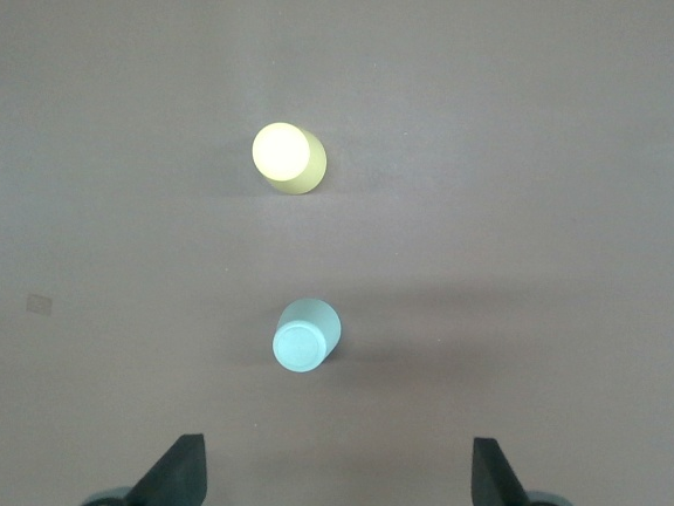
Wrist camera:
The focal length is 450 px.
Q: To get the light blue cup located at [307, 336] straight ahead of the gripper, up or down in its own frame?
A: down
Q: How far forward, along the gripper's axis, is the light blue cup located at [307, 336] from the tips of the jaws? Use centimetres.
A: about 30.7 centimetres
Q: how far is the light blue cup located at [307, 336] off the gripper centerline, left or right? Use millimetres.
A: left: 56 millimetres
